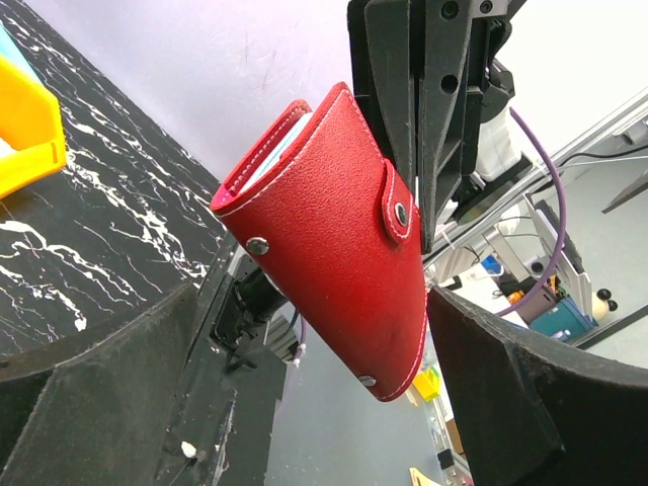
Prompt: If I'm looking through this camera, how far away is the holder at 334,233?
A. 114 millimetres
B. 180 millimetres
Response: A. 114 millimetres

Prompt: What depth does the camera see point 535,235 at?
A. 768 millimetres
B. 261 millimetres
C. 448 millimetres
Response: A. 768 millimetres

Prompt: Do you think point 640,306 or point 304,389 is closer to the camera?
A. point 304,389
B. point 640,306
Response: A. point 304,389

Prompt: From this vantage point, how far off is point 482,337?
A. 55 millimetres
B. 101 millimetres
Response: B. 101 millimetres

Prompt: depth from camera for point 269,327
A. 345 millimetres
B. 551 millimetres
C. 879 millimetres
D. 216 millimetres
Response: B. 551 millimetres

